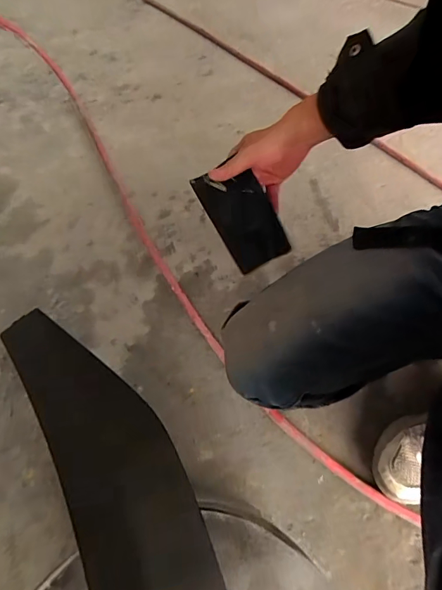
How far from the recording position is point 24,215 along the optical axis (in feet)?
2.62

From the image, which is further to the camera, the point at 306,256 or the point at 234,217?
the point at 306,256

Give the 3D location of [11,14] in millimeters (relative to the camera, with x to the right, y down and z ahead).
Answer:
(-605, -809, 1064)

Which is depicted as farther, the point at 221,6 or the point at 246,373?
the point at 221,6

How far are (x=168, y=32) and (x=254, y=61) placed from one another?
10.36 inches

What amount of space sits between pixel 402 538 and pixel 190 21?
4.092 ft

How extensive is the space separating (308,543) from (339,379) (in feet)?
0.97

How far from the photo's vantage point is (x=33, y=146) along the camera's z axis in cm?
86.8

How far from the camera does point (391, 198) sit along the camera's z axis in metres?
0.81

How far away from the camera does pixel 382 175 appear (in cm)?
84.2

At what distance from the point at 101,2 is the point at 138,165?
0.59 metres

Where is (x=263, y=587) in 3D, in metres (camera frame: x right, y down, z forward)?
(0.031, 0.199, 0.305)

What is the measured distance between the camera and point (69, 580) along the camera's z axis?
12.25 inches

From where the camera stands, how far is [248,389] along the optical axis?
461 millimetres

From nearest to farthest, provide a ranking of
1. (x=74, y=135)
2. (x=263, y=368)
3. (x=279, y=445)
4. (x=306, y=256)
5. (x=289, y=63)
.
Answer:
(x=263, y=368), (x=279, y=445), (x=306, y=256), (x=74, y=135), (x=289, y=63)

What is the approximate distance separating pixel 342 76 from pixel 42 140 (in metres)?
0.72

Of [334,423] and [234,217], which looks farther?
[334,423]

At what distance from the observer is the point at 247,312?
475 mm

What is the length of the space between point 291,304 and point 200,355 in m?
0.30

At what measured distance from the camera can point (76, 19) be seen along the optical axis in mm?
1046

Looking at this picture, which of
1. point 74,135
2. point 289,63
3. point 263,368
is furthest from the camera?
point 289,63

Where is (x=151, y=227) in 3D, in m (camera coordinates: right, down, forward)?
(-0.140, -0.142, 0.800)

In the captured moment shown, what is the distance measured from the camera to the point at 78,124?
88.3 cm
